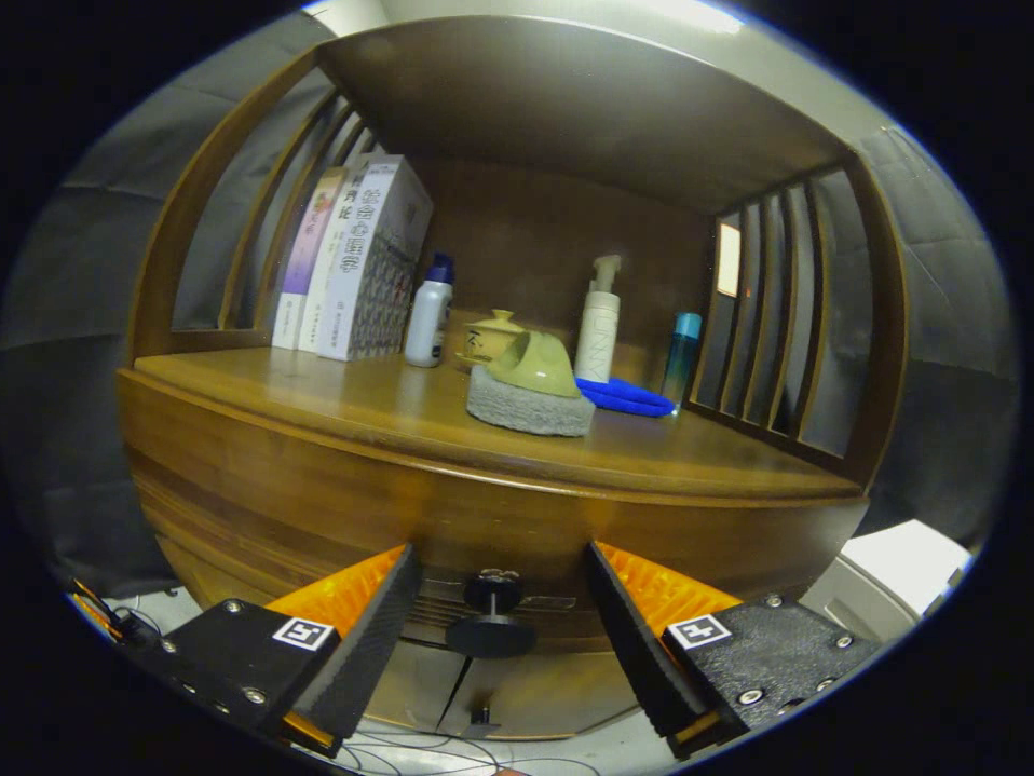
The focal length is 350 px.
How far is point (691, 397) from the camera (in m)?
0.462
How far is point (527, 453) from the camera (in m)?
0.145
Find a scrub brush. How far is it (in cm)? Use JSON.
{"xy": [527, 399], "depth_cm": 19.0}
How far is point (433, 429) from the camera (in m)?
0.154
